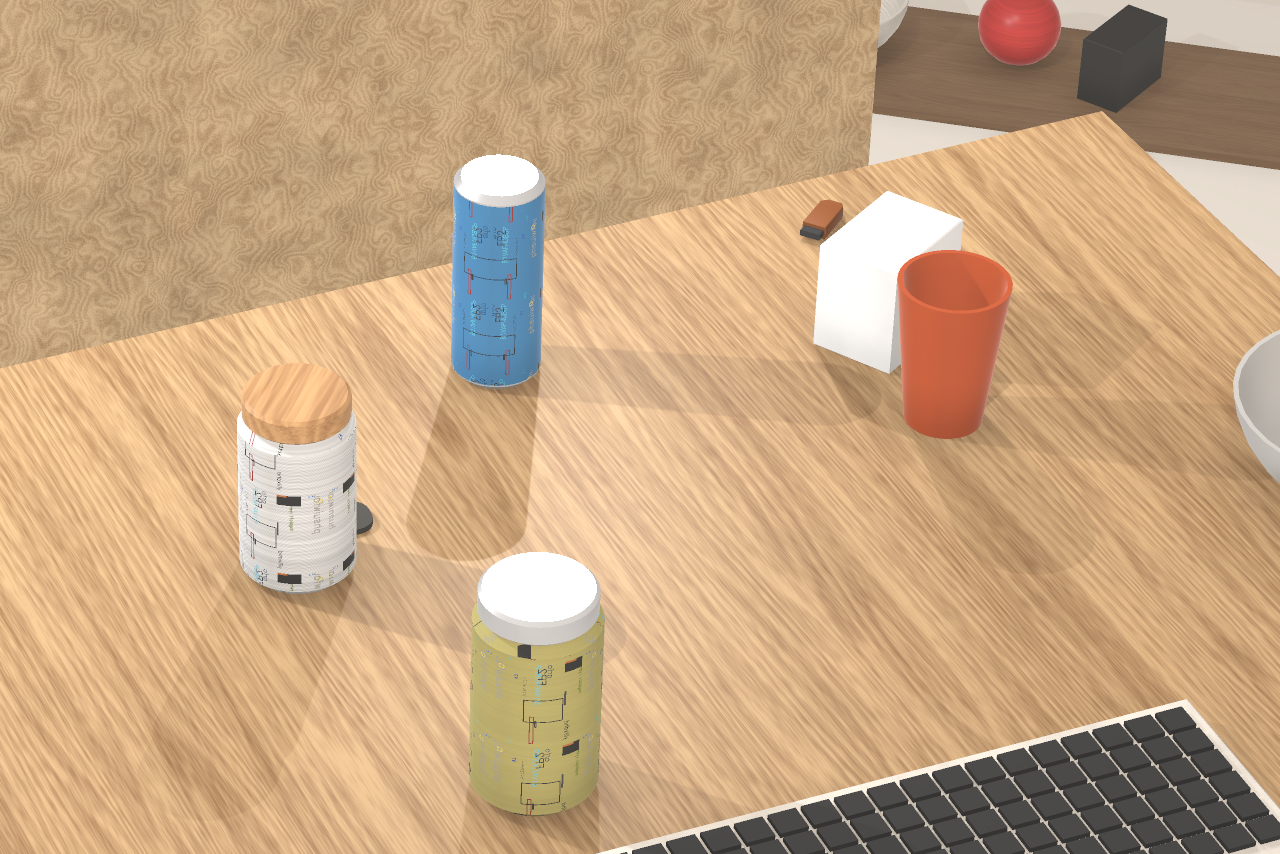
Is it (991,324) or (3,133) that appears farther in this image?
(3,133)

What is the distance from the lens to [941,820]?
2288 mm

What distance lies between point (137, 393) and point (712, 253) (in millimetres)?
378

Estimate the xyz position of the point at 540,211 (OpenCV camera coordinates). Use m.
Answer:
(-0.057, -0.124, 2.559)

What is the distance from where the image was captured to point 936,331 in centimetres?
254.1

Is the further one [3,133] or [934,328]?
[3,133]

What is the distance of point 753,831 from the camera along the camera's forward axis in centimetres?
227.3

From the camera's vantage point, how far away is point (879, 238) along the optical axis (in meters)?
2.633

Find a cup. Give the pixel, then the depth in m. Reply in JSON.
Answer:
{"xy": [949, 338], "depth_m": 2.542}

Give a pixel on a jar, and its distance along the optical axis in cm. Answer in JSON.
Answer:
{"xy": [297, 478], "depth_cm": 239.6}

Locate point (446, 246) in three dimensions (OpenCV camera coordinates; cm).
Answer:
(-13.6, -12.7, 312.4)

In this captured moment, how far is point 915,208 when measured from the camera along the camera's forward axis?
2.662 metres

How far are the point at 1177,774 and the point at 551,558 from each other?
1.145 feet

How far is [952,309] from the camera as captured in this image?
8.526 feet

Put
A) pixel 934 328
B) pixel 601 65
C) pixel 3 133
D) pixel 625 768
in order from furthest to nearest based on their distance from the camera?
pixel 601 65 > pixel 3 133 > pixel 934 328 > pixel 625 768

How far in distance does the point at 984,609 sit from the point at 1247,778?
7.96 inches

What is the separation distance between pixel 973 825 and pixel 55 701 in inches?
19.39

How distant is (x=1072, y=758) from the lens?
2335 millimetres

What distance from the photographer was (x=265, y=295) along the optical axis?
3075mm
